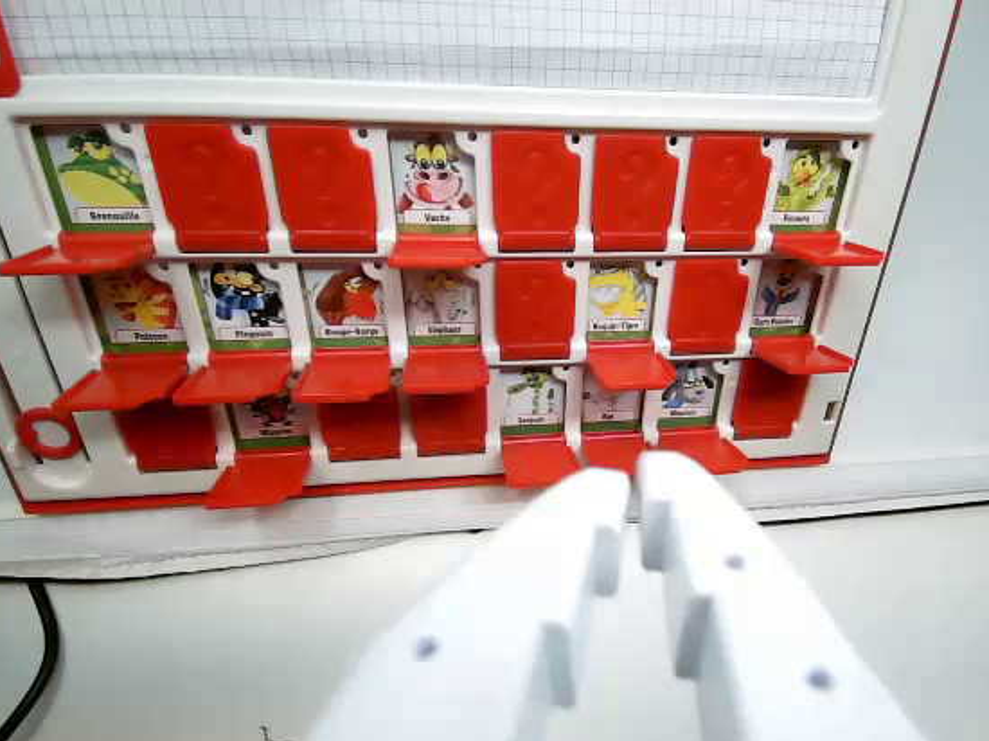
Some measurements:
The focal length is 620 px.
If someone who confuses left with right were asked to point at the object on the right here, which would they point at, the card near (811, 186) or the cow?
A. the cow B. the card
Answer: A
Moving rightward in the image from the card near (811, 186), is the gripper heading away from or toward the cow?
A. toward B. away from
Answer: B
